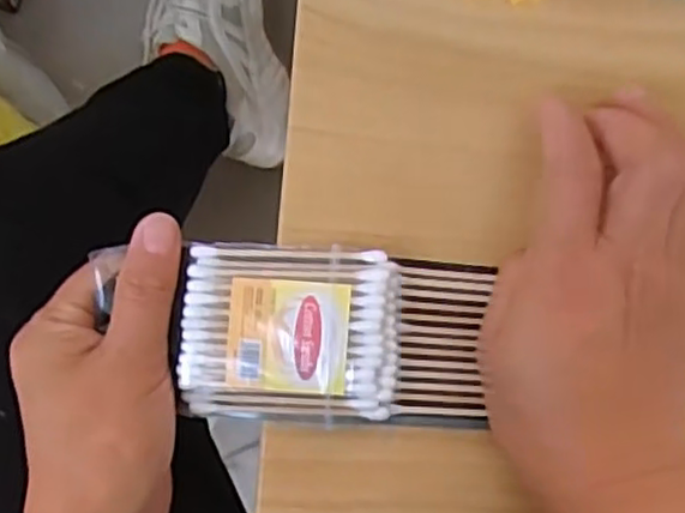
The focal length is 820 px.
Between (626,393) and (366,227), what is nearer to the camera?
(626,393)

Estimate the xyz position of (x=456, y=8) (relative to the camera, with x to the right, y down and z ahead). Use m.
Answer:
(0.043, -0.093, 0.310)

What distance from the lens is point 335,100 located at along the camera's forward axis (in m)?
0.30

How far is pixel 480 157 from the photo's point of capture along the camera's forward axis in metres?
0.30

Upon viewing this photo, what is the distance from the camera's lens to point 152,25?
746 millimetres

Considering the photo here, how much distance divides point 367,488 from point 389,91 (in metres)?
0.15

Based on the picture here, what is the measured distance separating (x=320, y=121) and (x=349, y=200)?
0.100ft

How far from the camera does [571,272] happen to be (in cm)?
26.8

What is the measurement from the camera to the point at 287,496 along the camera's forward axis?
29.6 centimetres

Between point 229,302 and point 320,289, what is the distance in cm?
3.3

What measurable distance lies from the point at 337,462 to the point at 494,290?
8.5 centimetres

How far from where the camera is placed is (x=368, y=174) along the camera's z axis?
30.1 cm

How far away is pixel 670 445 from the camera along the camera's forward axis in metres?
0.27

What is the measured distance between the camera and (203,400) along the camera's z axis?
0.973 feet

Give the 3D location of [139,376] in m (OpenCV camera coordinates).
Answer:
(-0.070, 0.042, 0.285)

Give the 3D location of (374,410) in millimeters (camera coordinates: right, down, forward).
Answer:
(11, 55, 288)

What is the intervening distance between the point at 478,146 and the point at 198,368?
130 millimetres

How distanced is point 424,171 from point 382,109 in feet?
0.09

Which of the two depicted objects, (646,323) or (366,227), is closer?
(646,323)

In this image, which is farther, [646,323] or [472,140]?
[472,140]

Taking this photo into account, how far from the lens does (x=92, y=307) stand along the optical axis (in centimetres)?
30.2
